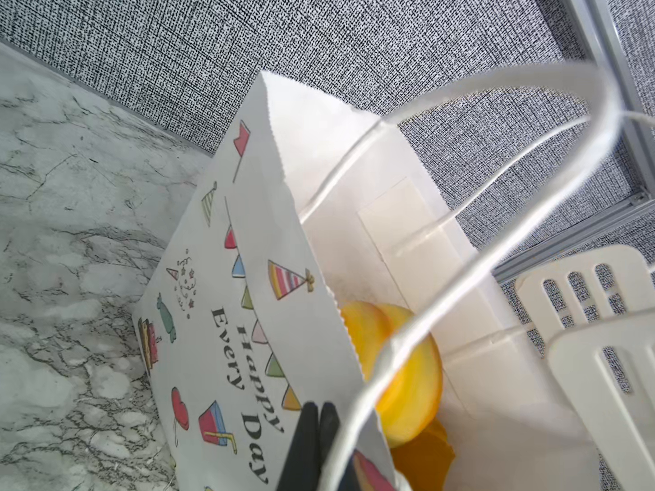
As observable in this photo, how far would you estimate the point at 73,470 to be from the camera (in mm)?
209

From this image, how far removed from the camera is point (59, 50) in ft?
1.219

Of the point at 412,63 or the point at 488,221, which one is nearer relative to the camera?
the point at 412,63

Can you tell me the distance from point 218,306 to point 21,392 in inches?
7.61

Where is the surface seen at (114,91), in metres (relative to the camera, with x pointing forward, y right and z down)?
(0.415, -0.304, -0.205)

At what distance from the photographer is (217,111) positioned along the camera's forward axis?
460 mm

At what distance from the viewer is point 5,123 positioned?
29.0 centimetres

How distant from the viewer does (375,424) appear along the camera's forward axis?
0.082m

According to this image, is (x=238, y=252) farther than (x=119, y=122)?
No

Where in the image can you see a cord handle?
[606, 101]

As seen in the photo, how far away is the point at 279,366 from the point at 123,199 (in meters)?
0.323

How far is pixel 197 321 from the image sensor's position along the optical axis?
0.171 metres

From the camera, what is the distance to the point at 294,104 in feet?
0.465

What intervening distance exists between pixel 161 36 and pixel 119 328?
347mm

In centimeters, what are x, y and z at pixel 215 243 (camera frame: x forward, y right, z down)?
(14.8, -5.6, -0.1)

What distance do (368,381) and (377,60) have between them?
46.9 cm

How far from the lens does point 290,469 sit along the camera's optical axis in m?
0.066

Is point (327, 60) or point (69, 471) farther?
point (327, 60)
